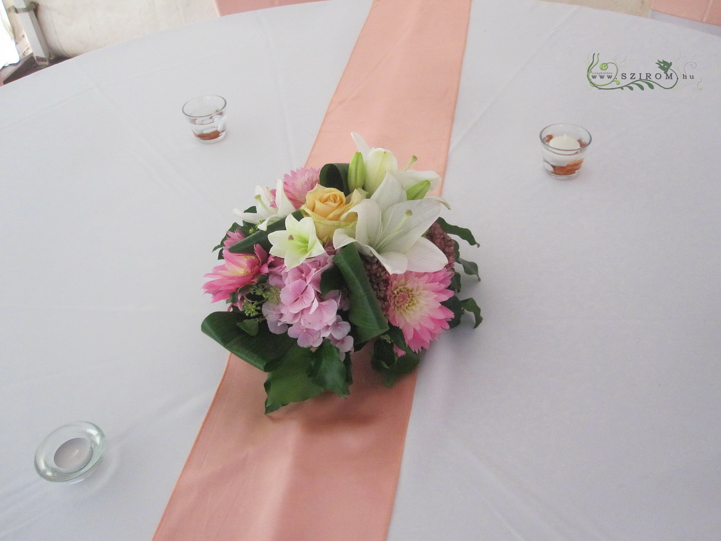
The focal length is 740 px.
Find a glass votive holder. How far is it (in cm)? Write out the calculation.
Pixel: (70, 452)
Edge pixels: (37, 473), (102, 432)
Apparent span = √((102 − 37)² + (473 − 432)²) = 77 px
Physical span ≈ 7.7 cm
Depth = focal length × physical span ÷ apparent span = 740 × 7.7 ÷ 77 = 74.0 cm
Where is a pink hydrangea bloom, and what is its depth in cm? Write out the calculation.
Pixel: (308, 306)
Edge pixels: (281, 266), (341, 357)
Apparent span = √((341 − 281)² + (357 − 266)²) = 109 px
Physical span ≈ 10.4 cm
Depth = focal length × physical span ÷ apparent span = 740 × 10.4 ÷ 109 = 70.6 cm
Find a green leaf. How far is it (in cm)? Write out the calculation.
Pixel: (361, 296)
Edge pixels: (345, 246), (373, 337)
Apparent span = √((373 − 345)² + (337 − 246)²) = 95 px
Physical span ≈ 8.9 cm
Depth = focal length × physical span ÷ apparent span = 740 × 8.9 ÷ 95 = 69.3 cm
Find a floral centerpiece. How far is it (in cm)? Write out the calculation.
Pixel: (338, 274)
Edge pixels: (223, 345), (446, 205)
Apparent span = √((446 − 223)² + (345 − 205)²) = 263 px
Physical span ≈ 26.0 cm
Depth = focal length × physical span ÷ apparent span = 740 × 26.0 ÷ 263 = 73.2 cm
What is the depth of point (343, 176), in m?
0.77
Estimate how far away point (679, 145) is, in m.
1.05
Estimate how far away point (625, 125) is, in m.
1.10
